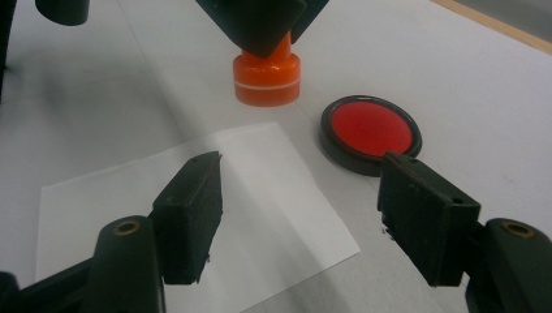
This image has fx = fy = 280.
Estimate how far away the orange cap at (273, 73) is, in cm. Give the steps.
Physical span ≈ 2.4 cm
Edge pixels: (236, 88), (300, 63)
Span in the image = √((300 − 236)² + (88 − 63)²) = 69 px
Distance = focal length × physical span / span in the image = 280 × 2.4 / 69 = 9.7 cm
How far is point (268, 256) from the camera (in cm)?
14.3
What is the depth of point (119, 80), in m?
0.229
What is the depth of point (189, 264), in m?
0.069
